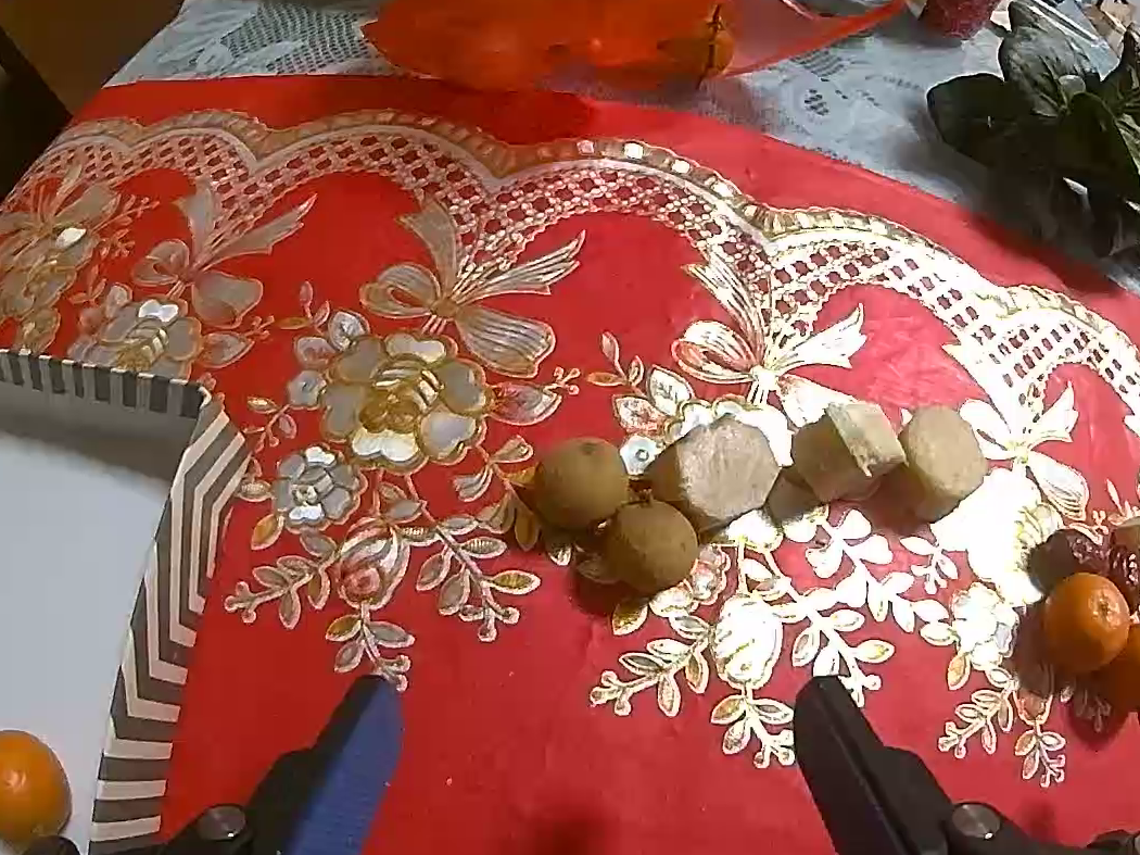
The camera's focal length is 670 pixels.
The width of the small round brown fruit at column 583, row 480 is 2.6 centimetres.
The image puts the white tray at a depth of 16.4 centimetres.
